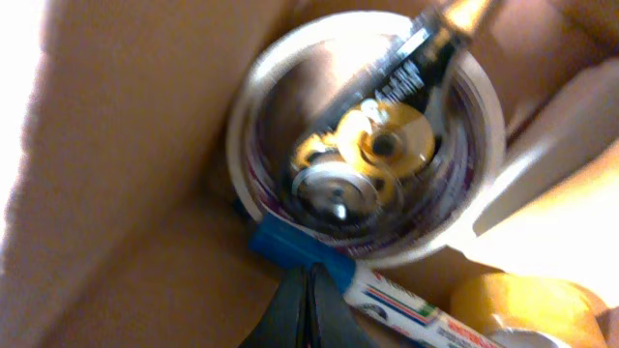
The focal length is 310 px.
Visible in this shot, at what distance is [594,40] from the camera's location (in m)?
0.10

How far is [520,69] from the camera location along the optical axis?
10.9cm

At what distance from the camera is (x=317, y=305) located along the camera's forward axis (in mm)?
67

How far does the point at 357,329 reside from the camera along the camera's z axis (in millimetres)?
58
